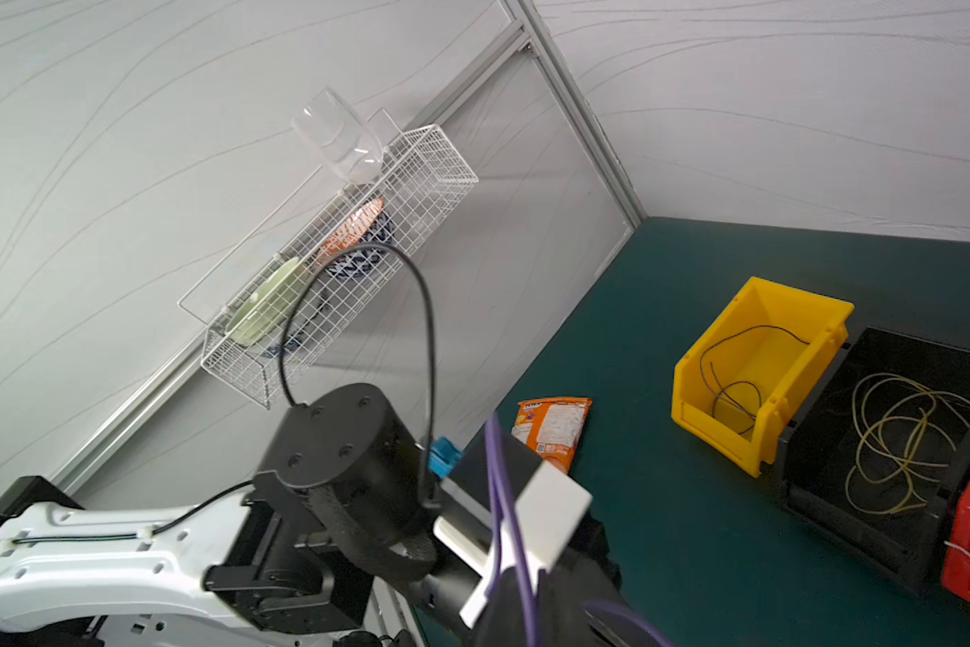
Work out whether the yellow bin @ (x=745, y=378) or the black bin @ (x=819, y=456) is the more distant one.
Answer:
The yellow bin
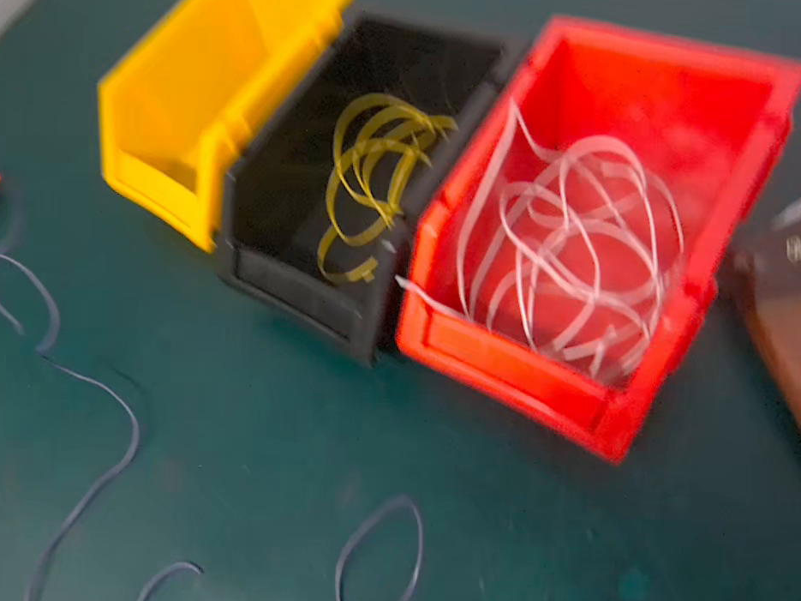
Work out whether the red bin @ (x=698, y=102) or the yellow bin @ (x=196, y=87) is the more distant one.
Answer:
The yellow bin
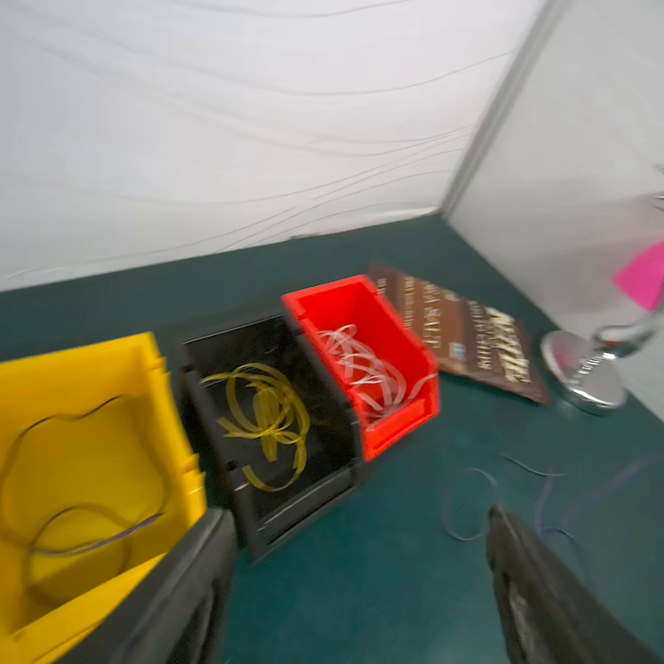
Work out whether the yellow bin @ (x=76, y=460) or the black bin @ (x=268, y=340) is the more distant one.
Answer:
The black bin
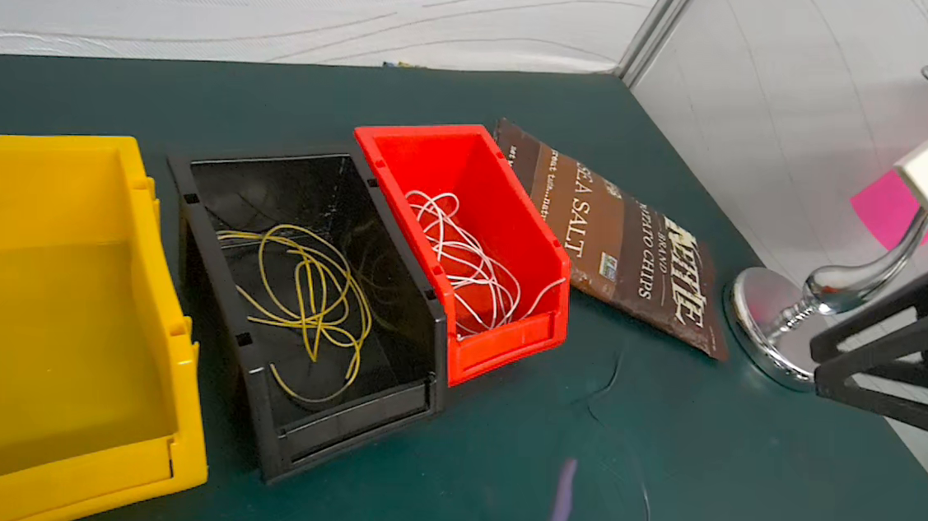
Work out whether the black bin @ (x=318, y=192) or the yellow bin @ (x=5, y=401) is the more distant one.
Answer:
The black bin
